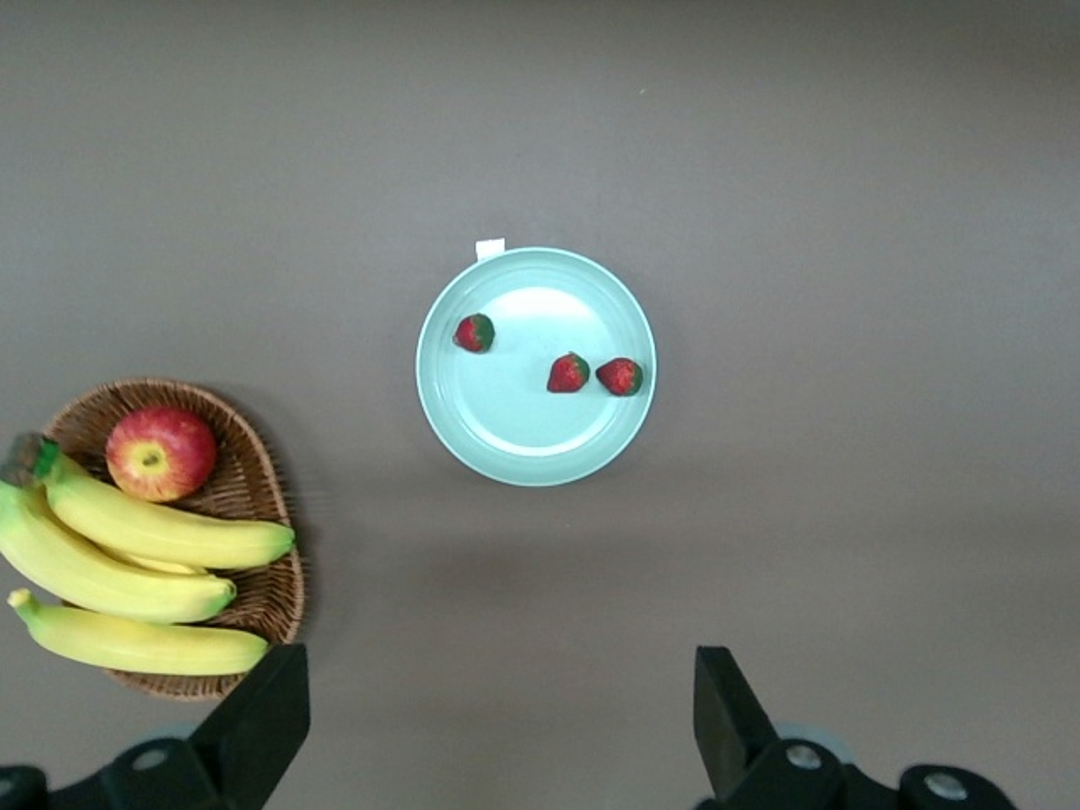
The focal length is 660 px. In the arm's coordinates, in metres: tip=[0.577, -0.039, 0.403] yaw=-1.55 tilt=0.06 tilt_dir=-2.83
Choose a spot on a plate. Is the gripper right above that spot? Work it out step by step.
Plate: pixel (525, 431)
Where the gripper would land: (526, 419)
Error right in the picture ~ 0.000 m
Error up in the picture ~ -0.010 m
Picture right, in the arm's axes = (cos(yaw), sin(yaw)) = (cos(-1.55), sin(-1.55)) = (0.021, -1.000)
Picture up, in the arm's axes = (-sin(yaw), cos(yaw)) = (1.000, 0.021)
Move = error right * picture right + error up * picture up = 0.000 * (0.021, -1.000) + (-0.010) * (1.000, 0.021) = (-0.010, 0.000) m
Target = tip + move = (0.577, -0.039) + (-0.010, 0.000) = (0.567, -0.039) m
Distance to move = sqrt((-0.010)**2 + 0.000**2) = 0.010 m
Lined up (within 0.02 m)? 0.010 < 0.02, so yes
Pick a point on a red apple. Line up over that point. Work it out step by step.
Red apple: pixel (161, 454)
Where the gripper would land: (526, 419)
Error right in the picture ~ -0.281 m
Error up in the picture ~ -0.014 m
Picture right, in the arm's axes = (cos(yaw), sin(yaw)) = (cos(-1.55), sin(-1.55)) = (0.021, -1.000)
Picture up, in the arm's axes = (-sin(yaw), cos(yaw)) = (1.000, 0.021)
Move = error right * picture right + error up * picture up = -0.281 * (0.021, -1.000) + (-0.014) * (1.000, 0.021) = (-0.020, 0.281) m
Target = tip + move = (0.577, -0.039) + (-0.020, 0.281) = (0.557, 0.242) m
Distance to move = sqrt((-0.020)**2 + 0.281**2) = 0.282 m
Lined up before the move (within 0.02 m)? 0.282 >= 0.02, so no
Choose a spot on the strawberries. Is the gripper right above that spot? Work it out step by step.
Strawberries: pixel (475, 333)
Where the gripper would land: (526, 419)
Error right in the picture ~ -0.038 m
Error up in the picture ~ 0.074 m
Picture right, in the arm's axes = (cos(yaw), sin(yaw)) = (cos(-1.55), sin(-1.55)) = (0.021, -1.000)
Picture up, in the arm's axes = (-sin(yaw), cos(yaw)) = (1.000, 0.021)
Move = error right * picture right + error up * picture up = -0.038 * (0.021, -1.000) + 0.074 * (1.000, 0.021) = (0.073, 0.040) m
Target = tip + move = (0.577, -0.039) + (0.073, 0.040) = (0.650, 0.001) m
Distance to move = sqrt(0.073**2 + 0.040**2) = 0.083 m
Lined up (within 0.02 m)? 0.083 >= 0.02, so no
